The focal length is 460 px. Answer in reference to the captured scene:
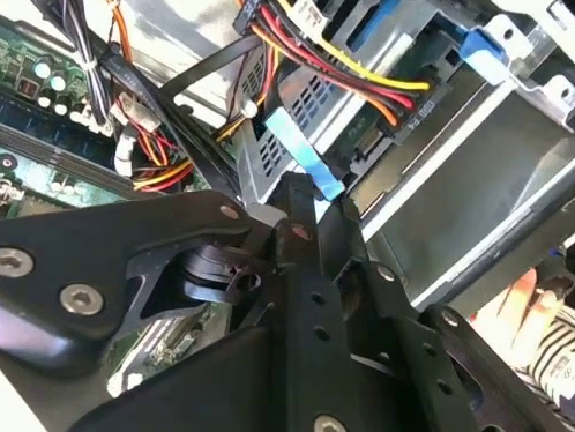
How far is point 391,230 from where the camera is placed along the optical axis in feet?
0.888

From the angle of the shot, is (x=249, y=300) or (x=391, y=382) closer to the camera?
(x=391, y=382)

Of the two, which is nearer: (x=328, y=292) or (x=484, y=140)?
(x=328, y=292)

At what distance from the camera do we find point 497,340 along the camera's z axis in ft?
1.454

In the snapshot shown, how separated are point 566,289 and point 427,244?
0.271 metres

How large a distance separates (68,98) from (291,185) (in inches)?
7.39

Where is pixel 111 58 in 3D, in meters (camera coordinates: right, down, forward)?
(-0.083, -0.074, 0.217)

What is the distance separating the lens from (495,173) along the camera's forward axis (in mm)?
220

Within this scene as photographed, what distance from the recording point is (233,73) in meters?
0.287

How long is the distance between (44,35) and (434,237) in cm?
23.8

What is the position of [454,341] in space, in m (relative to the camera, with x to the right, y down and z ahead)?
(0.039, 0.030, 0.107)

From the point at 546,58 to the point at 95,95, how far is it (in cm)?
19.0

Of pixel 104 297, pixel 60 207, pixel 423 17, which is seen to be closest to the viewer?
pixel 104 297

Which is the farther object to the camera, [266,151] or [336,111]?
[266,151]

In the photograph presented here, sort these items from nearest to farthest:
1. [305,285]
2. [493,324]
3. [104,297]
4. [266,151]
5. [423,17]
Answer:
1. [104,297]
2. [305,285]
3. [423,17]
4. [266,151]
5. [493,324]

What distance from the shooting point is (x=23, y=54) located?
0.251m

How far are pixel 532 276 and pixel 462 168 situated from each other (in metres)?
0.233

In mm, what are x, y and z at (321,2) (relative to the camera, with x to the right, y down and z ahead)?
(17, -103, 226)

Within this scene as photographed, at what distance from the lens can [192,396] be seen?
65 mm

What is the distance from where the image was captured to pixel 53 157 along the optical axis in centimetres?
28.4

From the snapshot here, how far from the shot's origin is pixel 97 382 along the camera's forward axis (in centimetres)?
6.8

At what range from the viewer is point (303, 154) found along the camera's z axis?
6.23 inches
